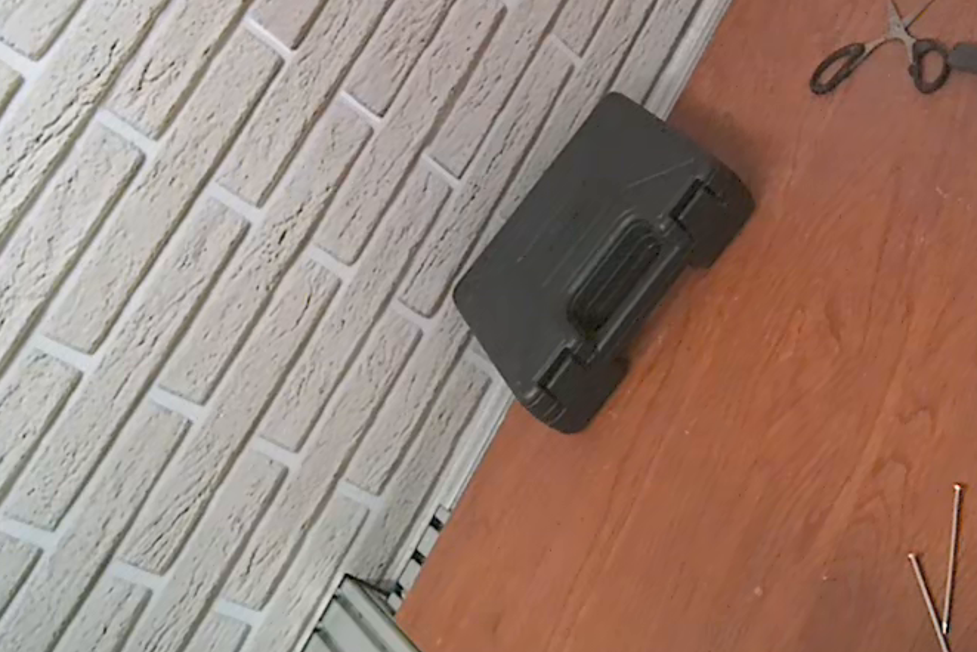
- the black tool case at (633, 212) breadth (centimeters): 23.3
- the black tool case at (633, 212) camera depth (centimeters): 80.5
